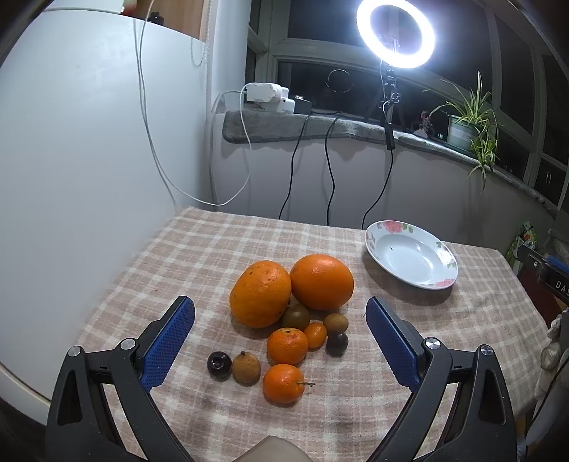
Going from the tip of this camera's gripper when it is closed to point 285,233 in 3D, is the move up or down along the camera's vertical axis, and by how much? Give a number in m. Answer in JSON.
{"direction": "up", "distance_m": 0.040}

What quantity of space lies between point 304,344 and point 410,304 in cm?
17.8

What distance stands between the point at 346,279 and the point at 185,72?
480 millimetres

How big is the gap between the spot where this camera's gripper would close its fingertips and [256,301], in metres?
0.07

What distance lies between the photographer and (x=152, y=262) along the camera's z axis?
0.29 meters

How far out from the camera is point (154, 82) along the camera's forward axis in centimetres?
25.2

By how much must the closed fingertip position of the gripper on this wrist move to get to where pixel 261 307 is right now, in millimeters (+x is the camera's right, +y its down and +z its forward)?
(-17, 32, 65)

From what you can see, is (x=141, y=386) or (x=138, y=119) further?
(x=138, y=119)

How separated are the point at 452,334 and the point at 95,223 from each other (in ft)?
1.62

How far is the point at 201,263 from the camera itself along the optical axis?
12.00 inches

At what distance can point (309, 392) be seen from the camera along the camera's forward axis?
16.3cm

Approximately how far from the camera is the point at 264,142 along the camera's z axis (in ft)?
1.67

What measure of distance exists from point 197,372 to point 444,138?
1480 mm

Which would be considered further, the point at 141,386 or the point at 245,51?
the point at 245,51

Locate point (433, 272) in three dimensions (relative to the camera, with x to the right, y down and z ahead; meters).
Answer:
(0.255, 0.060, 0.294)

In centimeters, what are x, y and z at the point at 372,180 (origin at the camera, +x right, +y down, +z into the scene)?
(24.3, -14.5, 52.3)

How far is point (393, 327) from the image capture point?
3.06 inches

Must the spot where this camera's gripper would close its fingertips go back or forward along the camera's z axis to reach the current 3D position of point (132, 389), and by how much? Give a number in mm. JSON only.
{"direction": "back", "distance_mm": 89}

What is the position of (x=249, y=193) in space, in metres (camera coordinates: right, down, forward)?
(-0.084, -0.118, 0.592)

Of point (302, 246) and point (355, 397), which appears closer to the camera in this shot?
point (355, 397)

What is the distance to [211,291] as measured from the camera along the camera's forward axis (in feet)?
0.86

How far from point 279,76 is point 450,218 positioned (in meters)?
1.13

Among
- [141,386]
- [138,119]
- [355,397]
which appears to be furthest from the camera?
[138,119]

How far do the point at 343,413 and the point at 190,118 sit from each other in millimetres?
559

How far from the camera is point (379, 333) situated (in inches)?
3.49

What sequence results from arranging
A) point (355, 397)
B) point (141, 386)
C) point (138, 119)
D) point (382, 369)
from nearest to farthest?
point (141, 386) → point (355, 397) → point (382, 369) → point (138, 119)

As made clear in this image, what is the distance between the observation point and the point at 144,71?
0.22m
